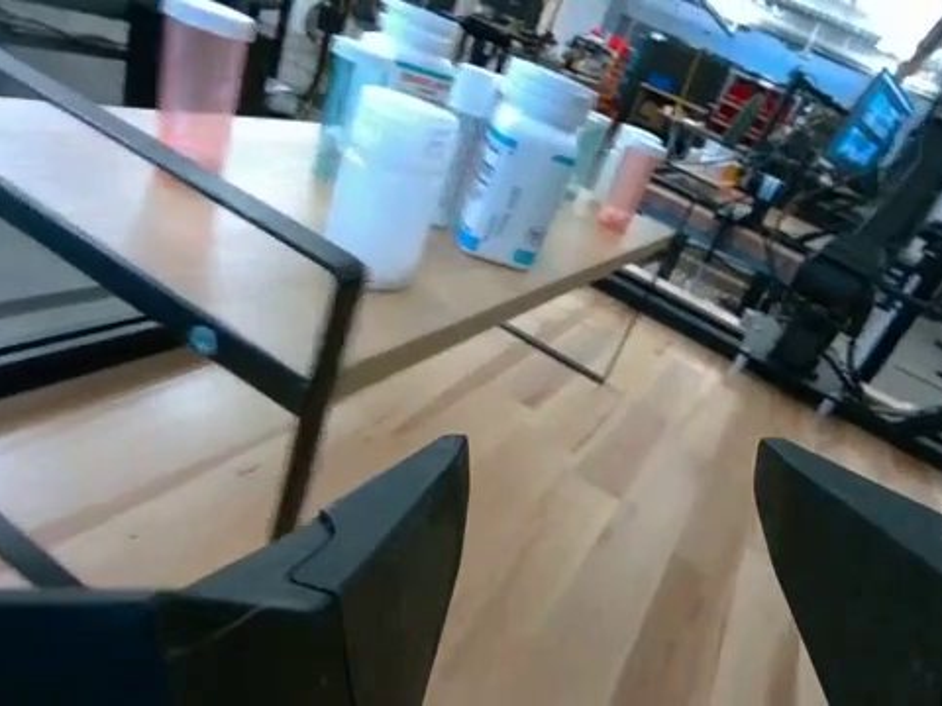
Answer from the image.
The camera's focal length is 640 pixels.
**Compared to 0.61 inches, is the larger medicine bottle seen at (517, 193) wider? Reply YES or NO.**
YES.

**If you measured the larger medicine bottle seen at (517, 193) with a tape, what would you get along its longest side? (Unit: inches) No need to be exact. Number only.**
3

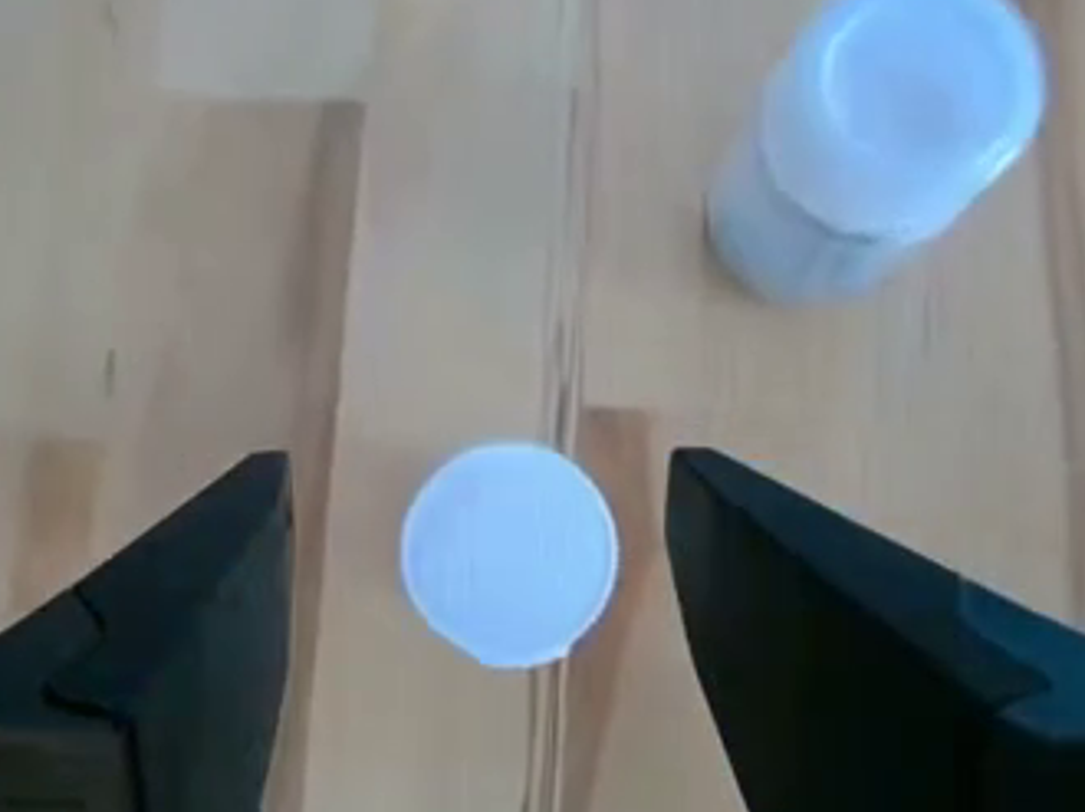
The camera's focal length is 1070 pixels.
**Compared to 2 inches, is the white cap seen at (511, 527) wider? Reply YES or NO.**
NO.

